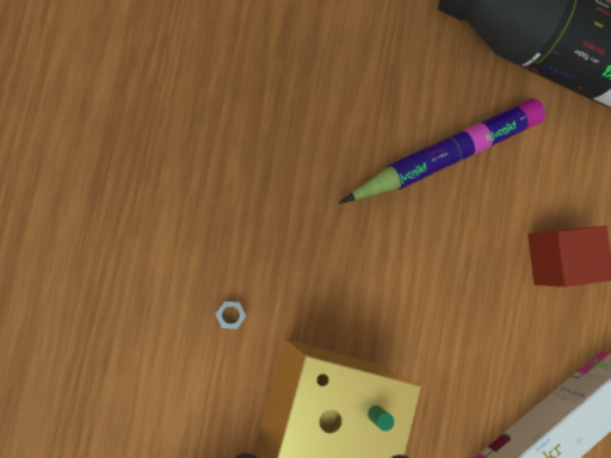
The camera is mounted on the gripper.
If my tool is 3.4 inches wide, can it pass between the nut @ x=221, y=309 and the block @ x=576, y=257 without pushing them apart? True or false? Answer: True
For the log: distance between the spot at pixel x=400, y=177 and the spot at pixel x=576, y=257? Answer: 3.9 inches
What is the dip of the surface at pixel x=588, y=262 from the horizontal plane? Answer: 0 degrees
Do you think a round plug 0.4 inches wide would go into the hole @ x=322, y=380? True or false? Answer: False
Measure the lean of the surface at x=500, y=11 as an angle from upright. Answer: 44 degrees
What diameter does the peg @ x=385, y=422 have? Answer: 0.3 inches
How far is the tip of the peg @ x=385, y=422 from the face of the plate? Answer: 0.5 inches
